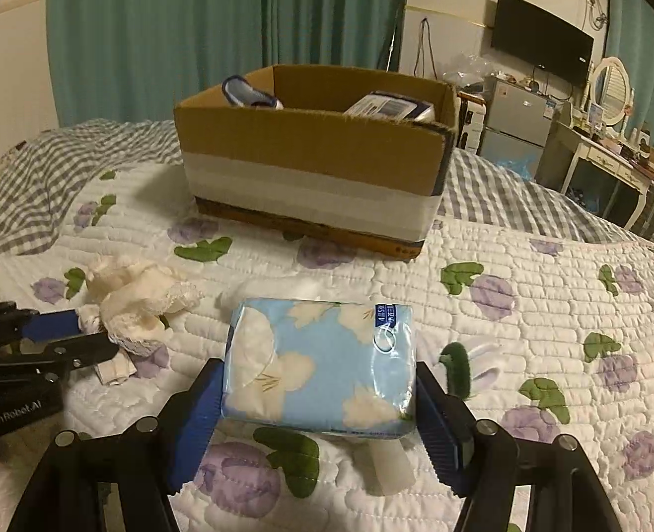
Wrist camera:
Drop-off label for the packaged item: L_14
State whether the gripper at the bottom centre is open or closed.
The gripper is open, with its jaws apart on either side of the package.
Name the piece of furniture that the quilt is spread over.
a bed
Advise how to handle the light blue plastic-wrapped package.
grip it gently, without tearing the wrapper
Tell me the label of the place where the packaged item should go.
The packaged item should go to L_14.
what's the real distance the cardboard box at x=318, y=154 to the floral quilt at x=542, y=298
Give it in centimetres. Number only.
22.2
